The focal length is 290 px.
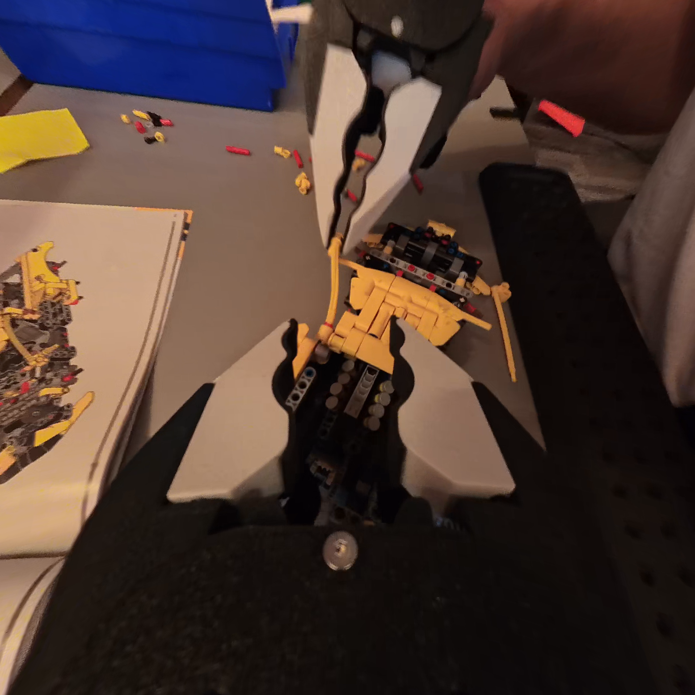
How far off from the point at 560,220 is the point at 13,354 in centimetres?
46.0

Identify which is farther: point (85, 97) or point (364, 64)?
point (85, 97)

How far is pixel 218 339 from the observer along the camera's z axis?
0.22m

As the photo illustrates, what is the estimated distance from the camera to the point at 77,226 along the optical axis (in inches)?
9.69

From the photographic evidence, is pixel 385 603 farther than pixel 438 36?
No

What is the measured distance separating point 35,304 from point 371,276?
0.802 ft

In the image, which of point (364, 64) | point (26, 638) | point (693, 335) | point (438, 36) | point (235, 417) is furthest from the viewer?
point (693, 335)

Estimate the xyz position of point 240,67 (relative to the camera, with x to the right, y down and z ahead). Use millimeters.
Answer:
(-110, -290, 302)

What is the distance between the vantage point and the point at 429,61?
156mm

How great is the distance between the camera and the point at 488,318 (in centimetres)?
25.4

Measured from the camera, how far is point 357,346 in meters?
0.15

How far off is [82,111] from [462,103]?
0.39 m

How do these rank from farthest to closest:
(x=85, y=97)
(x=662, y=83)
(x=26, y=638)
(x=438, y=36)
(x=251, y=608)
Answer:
1. (x=85, y=97)
2. (x=662, y=83)
3. (x=438, y=36)
4. (x=26, y=638)
5. (x=251, y=608)

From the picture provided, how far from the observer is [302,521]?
16.9cm

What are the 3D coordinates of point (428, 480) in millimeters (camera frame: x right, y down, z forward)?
(19, 31, 67)

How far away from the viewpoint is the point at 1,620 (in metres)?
0.12

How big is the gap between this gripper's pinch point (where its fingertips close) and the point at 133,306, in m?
0.18

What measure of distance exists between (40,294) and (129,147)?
0.18m

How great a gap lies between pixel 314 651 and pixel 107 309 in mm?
258

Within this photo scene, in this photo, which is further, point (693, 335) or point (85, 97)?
point (85, 97)

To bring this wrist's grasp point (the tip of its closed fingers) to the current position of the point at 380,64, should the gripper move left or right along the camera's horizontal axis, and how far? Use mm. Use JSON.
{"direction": "right", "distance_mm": 19}

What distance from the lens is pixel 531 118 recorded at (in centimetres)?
174.5

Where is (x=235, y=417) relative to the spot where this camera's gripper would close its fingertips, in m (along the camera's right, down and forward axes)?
(-0.031, 0.034, -0.073)

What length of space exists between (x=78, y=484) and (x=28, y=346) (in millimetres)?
112

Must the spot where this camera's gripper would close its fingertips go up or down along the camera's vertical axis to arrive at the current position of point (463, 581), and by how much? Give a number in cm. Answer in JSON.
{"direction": "down", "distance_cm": 5.1}

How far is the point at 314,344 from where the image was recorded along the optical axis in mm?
163

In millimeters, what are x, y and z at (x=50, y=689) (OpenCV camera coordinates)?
(-39, 45, 39)
